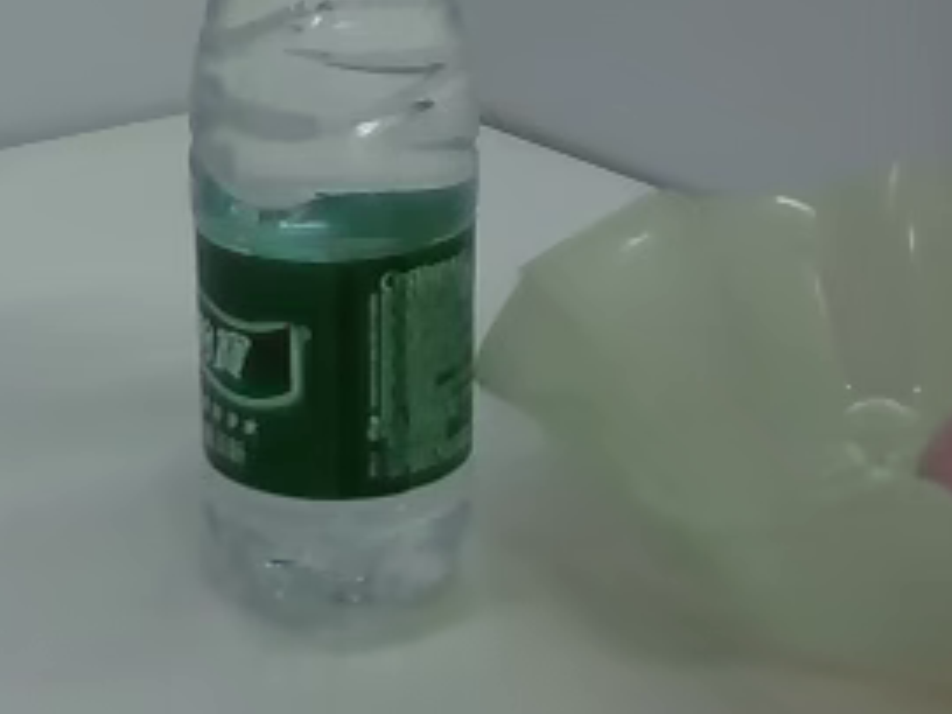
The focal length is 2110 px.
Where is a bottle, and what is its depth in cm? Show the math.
Pixel: (334, 110)
Opposite edges: (194, 190), (474, 190)
Apparent span = 474 - 194 = 280 px
True span ≈ 5.8 cm
Depth = focal length × true span / apparent span = 2110 × 5.8 / 280 = 43.7 cm
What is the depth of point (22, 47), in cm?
87.8
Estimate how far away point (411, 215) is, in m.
0.426
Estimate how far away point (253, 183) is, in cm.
42.8
